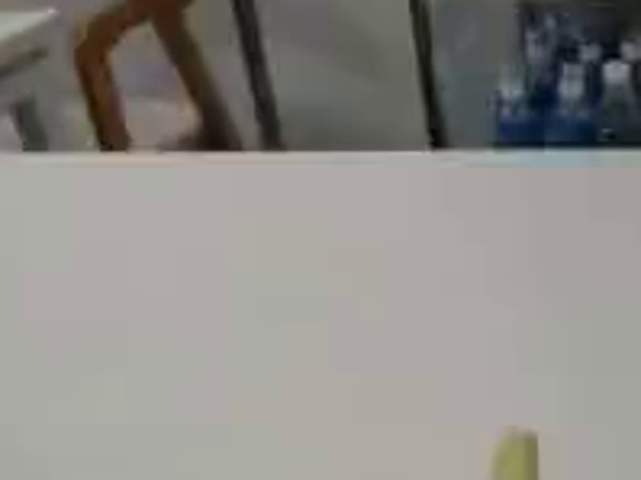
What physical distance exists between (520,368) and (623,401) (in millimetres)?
49

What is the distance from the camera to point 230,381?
1.489 ft

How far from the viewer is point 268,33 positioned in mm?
2189

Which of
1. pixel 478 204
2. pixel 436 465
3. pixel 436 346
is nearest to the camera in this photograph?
pixel 436 465

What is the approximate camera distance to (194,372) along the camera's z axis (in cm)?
46.8

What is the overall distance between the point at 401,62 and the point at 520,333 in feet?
5.549

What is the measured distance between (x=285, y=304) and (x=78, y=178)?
0.246m

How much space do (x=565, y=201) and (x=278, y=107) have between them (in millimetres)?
1743

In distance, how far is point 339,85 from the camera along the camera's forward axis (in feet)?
7.122

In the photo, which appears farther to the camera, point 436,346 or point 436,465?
point 436,346

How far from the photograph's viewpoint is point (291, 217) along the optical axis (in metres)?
0.595

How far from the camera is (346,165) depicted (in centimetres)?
64.4

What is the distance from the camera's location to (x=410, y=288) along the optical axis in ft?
1.627

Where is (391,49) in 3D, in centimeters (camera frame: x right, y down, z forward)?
(14.3, -36.2, 208.3)

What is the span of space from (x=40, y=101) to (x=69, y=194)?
56.1cm

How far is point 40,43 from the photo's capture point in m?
1.181

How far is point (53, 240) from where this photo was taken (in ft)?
2.059

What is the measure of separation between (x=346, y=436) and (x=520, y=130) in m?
1.039

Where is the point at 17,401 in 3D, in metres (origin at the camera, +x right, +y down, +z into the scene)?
(-0.126, 0.069, 0.476)

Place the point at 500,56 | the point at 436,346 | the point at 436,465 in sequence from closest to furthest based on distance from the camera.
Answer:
1. the point at 436,465
2. the point at 436,346
3. the point at 500,56

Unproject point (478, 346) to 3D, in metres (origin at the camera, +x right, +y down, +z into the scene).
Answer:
(0.067, 0.044, 0.440)

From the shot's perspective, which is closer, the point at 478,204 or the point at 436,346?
the point at 436,346
